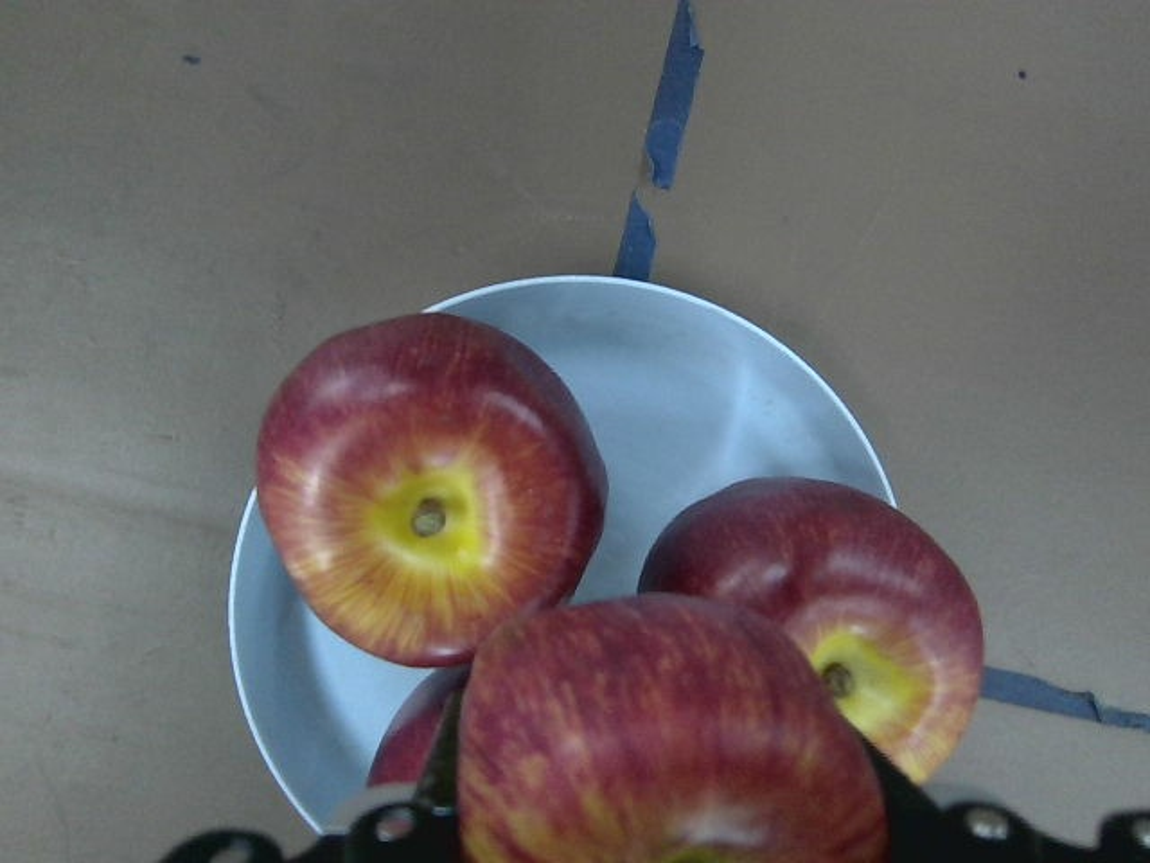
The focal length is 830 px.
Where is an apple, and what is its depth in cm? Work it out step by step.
Location: (665, 729)
Opposite edges: (460, 728), (850, 728)
Size in pixels = 850 − 460 = 390 px
True size ≈ 5.4 cm
Distance = focal length × true size / size in pixels = 830 × 5.4 / 390 = 11.5 cm
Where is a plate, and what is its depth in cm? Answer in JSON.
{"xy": [719, 367], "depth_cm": 22.8}
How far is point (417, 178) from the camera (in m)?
0.227
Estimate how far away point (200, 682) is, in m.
0.240
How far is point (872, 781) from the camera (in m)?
0.112
